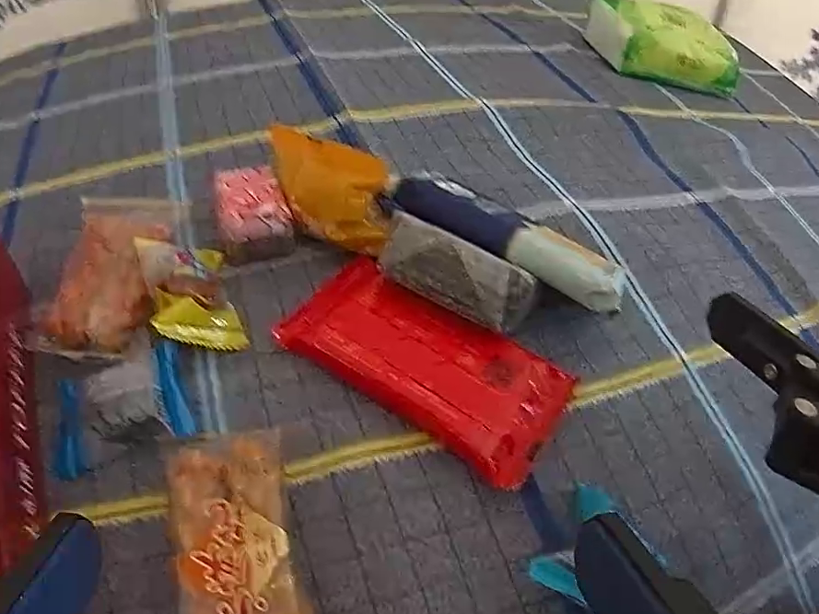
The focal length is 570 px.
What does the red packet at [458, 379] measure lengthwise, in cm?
10.9 cm
